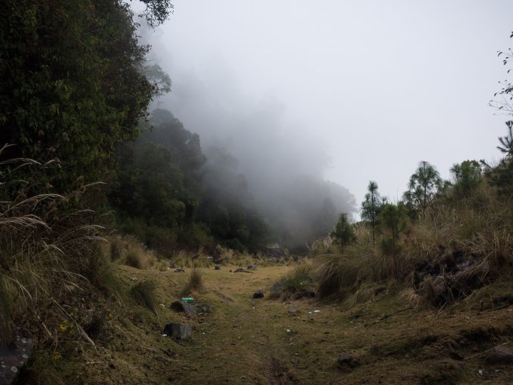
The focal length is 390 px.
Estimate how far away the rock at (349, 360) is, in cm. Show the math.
Endpoints: (337, 359), (358, 362)
Real size ~ 21.8 cm
Size in pixels = sqrt((358 - 337)**2 + (362 - 359)**2) = 21 px
Depth = focal length * real size / size in pixels = 390 * 21.8 / 21 = 404.9 cm
